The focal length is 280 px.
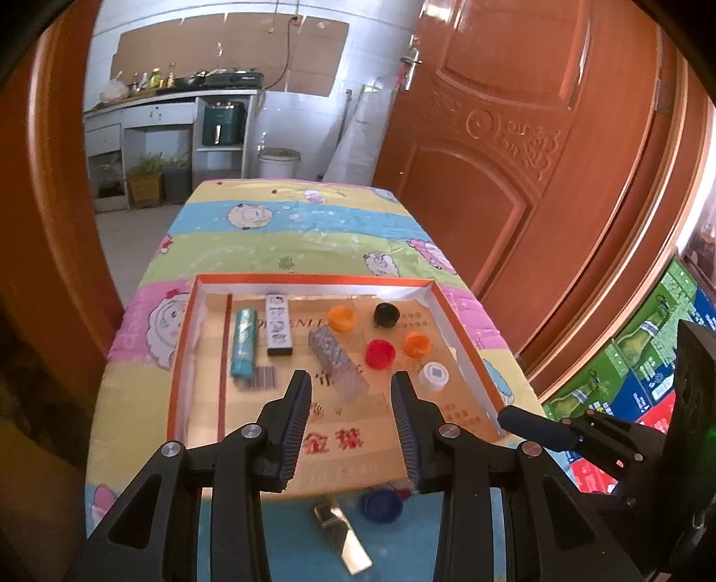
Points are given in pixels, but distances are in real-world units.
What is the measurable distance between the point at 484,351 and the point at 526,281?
38.9 centimetres

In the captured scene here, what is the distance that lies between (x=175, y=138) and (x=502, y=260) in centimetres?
199.7

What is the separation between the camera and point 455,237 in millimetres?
795

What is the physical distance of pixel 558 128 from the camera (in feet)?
1.408

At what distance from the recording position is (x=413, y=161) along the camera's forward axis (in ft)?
2.908

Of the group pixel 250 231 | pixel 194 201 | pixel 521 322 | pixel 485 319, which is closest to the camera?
pixel 485 319

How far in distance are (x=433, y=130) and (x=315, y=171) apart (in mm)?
1463

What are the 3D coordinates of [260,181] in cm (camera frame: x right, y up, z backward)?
(-23.2, 26.5, -60.0)

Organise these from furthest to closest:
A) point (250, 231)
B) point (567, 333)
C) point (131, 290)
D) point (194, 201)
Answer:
point (131, 290), point (567, 333), point (194, 201), point (250, 231)

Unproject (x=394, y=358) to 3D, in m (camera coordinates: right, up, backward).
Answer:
(0.037, -0.069, -0.276)

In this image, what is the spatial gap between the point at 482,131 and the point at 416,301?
0.586 metres

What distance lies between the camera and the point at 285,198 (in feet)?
1.800

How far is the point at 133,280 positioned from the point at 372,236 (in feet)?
3.749

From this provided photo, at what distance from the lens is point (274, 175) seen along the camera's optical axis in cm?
162.7

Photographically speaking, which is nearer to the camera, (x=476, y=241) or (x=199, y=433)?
(x=199, y=433)

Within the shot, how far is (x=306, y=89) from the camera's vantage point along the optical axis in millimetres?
1619

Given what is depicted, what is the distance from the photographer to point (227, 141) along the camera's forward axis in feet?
4.626

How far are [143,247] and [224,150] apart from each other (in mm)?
770

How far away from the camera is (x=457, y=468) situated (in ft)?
0.196

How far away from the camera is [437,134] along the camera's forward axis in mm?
765

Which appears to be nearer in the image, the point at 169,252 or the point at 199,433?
the point at 199,433

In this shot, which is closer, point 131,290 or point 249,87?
point 131,290

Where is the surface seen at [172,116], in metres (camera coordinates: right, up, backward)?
(-1.049, 1.023, -1.081)
